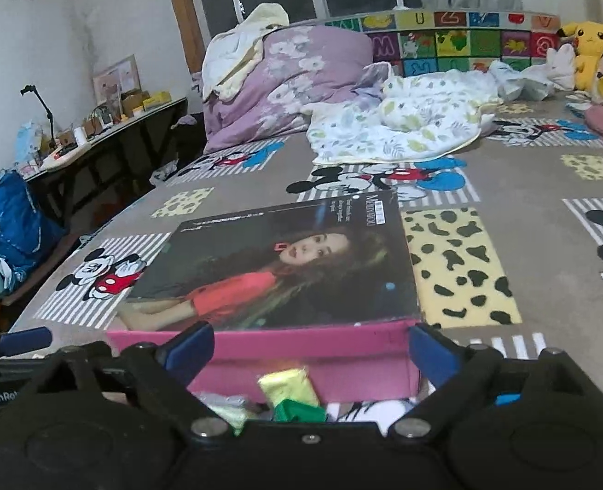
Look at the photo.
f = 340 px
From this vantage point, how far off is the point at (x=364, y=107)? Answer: Around 1.04 metres.
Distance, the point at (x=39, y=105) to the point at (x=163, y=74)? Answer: Around 0.77 metres.
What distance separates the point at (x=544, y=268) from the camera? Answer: Around 0.36 metres.
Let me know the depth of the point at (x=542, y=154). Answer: Around 0.64 metres.
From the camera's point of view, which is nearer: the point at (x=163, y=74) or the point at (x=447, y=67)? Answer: The point at (x=447, y=67).
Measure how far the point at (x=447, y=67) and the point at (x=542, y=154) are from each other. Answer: Around 1.03 metres.
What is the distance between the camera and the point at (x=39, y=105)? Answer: Around 1.33 metres.
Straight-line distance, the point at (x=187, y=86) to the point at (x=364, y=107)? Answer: Around 1.21 metres.
